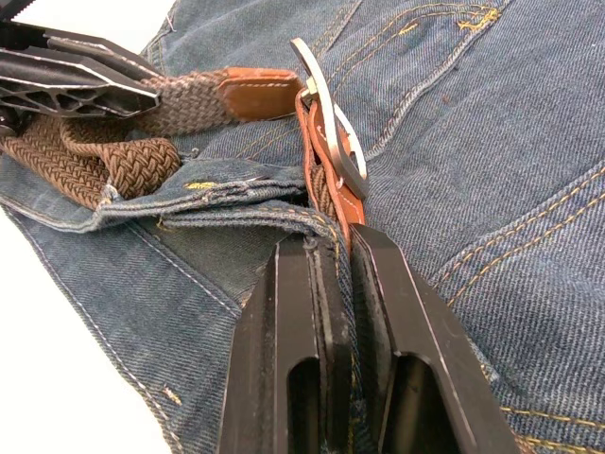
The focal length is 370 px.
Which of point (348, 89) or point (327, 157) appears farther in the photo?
point (348, 89)

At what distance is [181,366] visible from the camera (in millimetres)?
102

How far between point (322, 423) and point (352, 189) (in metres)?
0.061

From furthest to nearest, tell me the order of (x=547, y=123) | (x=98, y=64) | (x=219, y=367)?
(x=98, y=64)
(x=547, y=123)
(x=219, y=367)

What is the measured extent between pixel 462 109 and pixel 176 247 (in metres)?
0.117

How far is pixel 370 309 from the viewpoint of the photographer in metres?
0.068

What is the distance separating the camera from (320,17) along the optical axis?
21.8 cm

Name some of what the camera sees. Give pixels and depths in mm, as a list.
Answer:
- buckle (331, 113): 102 mm

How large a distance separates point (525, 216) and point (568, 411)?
0.054 metres

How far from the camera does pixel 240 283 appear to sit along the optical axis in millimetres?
111

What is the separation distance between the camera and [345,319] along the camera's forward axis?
0.065 m

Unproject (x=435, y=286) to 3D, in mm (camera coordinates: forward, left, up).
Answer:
(100, -36, -17)

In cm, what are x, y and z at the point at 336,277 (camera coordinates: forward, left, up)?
(7.1, -0.6, -1.1)

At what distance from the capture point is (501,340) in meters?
0.086

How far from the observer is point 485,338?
87mm

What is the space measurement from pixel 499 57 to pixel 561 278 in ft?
0.326

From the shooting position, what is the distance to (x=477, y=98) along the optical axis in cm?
14.1

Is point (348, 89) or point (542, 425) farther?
point (348, 89)
